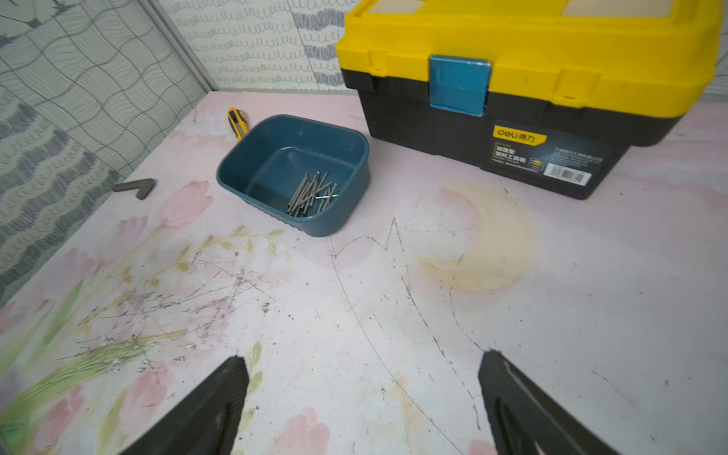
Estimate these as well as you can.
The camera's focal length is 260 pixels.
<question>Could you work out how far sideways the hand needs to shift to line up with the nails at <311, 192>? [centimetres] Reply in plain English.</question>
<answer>Measured left/right from the fingertips, the nails at <311, 192> sits 8.6 centimetres left.</answer>
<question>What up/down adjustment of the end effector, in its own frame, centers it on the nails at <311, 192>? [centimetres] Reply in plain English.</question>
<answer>The up/down offset of the nails at <311, 192> from the tool axis, in gripper coordinates, is 6.2 centimetres down.</answer>
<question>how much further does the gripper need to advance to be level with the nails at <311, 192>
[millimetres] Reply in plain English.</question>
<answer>In the gripper's forward direction, the gap from the tips to the nails at <311, 192> measures 340 millimetres.</answer>
